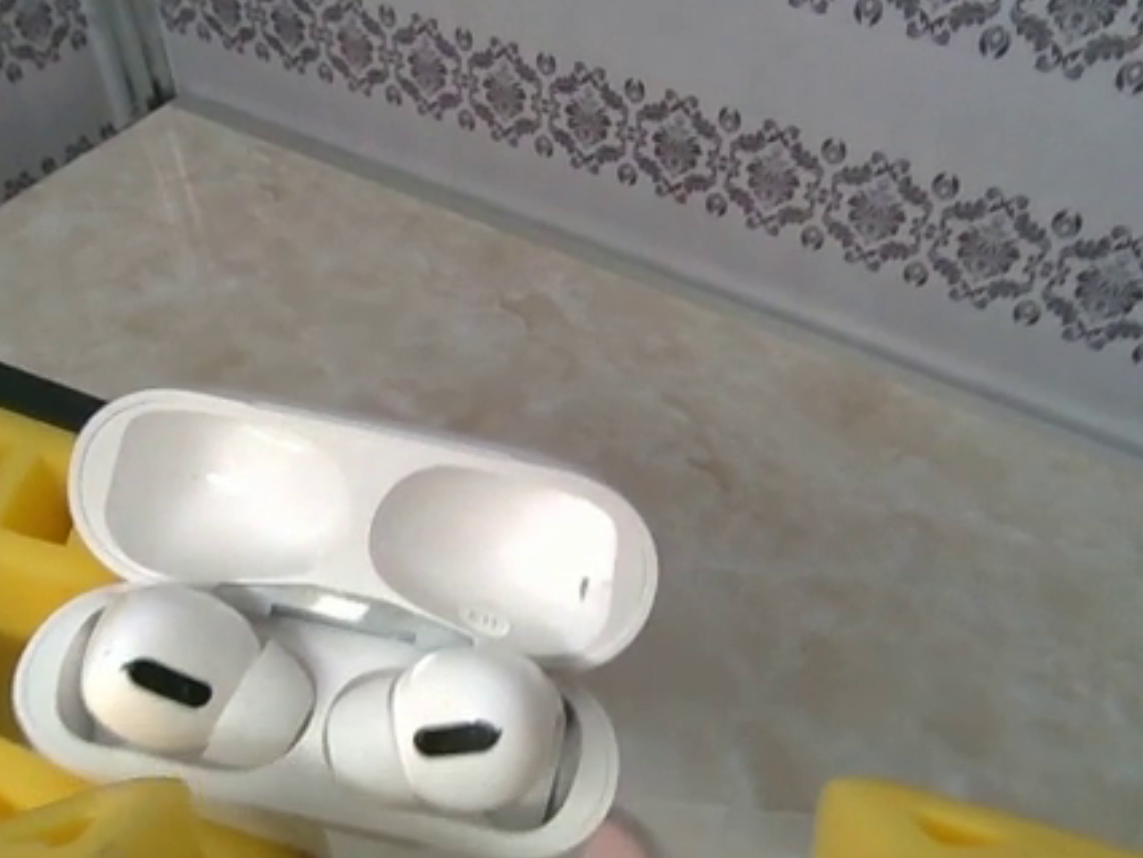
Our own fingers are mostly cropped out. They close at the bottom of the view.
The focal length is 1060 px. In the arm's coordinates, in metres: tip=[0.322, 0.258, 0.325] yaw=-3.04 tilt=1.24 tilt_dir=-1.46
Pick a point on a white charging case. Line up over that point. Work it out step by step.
White charging case: at (205, 489)
Where the gripper would land: (507, 843)
Error right in the image: about -0.032 m
Error up in the image: about 0.033 m
Image right, in the arm's axes = (cos(yaw), sin(yaw)) = (cos(-3.04), sin(-3.04)) = (-0.995, -0.101)
Image up, in the arm's axes = (-sin(yaw), cos(yaw)) = (0.101, -0.995)
Move = error right * image right + error up * image up = -0.032 * (-0.995, -0.101) + 0.033 * (0.101, -0.995) = (0.035, -0.030) m
Goal = tip + move = (0.322, 0.258) + (0.035, -0.030) = (0.357, 0.228) m
Length of the move = sqrt(0.035^2 + (-0.030)^2) = 0.046 m
Lined up already (within 0.02 m)? 0.046 >= 0.02, so no
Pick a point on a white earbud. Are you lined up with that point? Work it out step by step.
White earbud: at (181, 677)
Where the gripper would land: (507, 843)
Error right in the image: about -0.030 m
Error up in the image: about 0.011 m
Image right, in the arm's axes = (cos(yaw), sin(yaw)) = (cos(-3.04), sin(-3.04)) = (-0.995, -0.101)
Image up, in the arm's axes = (-sin(yaw), cos(yaw)) = (0.101, -0.995)
Move = error right * image right + error up * image up = -0.030 * (-0.995, -0.101) + 0.011 * (0.101, -0.995) = (0.031, -0.008) m
Goal = tip + move = (0.322, 0.258) + (0.031, -0.008) = (0.353, 0.250) m
Length of the move = sqrt(0.031^2 + (-0.008)^2) = 0.032 m
Lined up (within 0.02 m)? 0.032 >= 0.02, so no
